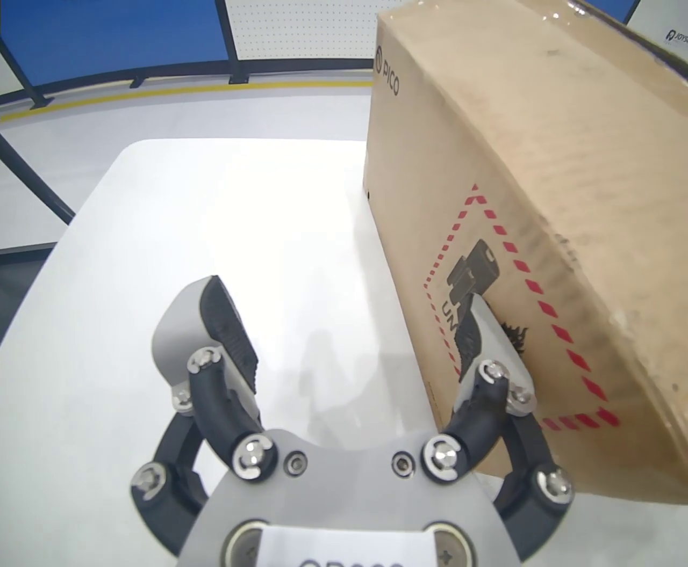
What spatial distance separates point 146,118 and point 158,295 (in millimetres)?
1875

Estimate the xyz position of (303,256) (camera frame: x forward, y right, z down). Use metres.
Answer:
(0.267, -0.048, -0.029)

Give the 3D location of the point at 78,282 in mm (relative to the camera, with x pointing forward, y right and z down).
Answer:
(241, -272, -2)

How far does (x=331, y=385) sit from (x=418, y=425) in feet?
0.24

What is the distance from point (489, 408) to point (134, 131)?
2033 mm

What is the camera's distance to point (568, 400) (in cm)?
8.4

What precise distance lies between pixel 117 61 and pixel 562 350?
2.50m

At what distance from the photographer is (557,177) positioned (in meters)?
0.08

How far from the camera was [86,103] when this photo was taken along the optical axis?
150.5 centimetres

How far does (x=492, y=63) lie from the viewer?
11.9 cm

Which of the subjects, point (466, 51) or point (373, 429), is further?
point (373, 429)

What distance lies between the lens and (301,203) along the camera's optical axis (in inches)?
11.99

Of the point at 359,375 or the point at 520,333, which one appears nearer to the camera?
the point at 520,333

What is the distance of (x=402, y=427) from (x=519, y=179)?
0.586ft

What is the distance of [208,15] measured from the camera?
4.623 feet

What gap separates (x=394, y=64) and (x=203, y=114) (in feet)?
6.05

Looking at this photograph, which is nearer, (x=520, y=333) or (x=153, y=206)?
(x=520, y=333)

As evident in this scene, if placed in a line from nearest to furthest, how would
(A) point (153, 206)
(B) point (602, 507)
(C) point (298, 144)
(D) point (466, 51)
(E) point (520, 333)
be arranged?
(E) point (520, 333) < (D) point (466, 51) < (B) point (602, 507) < (A) point (153, 206) < (C) point (298, 144)

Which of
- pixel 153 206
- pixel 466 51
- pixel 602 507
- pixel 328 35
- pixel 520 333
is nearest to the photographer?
pixel 520 333

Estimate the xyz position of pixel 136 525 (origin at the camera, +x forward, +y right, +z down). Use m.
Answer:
(0.152, -0.142, 0.160)

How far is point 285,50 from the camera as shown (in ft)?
5.51

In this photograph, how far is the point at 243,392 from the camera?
0.273ft

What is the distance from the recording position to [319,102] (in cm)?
164.9
